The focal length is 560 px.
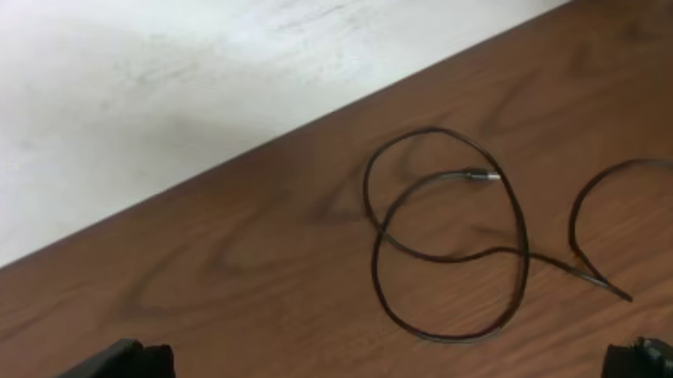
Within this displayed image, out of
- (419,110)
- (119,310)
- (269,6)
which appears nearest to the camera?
(269,6)

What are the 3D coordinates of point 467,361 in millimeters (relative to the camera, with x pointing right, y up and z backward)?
(114, -150, -480)

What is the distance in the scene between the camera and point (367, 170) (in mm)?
580

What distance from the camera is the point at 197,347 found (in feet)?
1.69

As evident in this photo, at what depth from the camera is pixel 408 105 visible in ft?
2.02

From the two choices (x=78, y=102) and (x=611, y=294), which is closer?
(x=78, y=102)

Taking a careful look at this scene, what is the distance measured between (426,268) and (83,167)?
1.057ft

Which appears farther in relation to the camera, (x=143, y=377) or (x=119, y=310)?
(x=119, y=310)

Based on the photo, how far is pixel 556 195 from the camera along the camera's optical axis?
1.789 feet

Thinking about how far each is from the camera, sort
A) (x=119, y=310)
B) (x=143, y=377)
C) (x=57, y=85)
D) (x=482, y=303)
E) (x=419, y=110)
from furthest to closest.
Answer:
(x=419, y=110), (x=119, y=310), (x=482, y=303), (x=57, y=85), (x=143, y=377)

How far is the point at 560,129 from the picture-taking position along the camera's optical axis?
22.89 inches

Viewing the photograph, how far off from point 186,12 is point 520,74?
14.69 inches

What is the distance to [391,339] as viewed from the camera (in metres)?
0.50

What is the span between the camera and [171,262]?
1.827ft

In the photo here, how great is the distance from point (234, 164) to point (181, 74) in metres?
0.14

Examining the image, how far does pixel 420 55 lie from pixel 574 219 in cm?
24.2

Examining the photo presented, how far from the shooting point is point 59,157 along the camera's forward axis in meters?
0.50

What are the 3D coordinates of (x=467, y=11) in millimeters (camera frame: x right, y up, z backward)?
(143, 194, -593)

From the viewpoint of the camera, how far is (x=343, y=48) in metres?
0.55

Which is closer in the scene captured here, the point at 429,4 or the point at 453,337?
the point at 453,337

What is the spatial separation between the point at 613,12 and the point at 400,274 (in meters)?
0.43

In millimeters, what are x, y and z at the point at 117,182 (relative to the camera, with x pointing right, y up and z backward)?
(-207, 6, -555)

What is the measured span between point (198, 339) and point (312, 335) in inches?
4.02
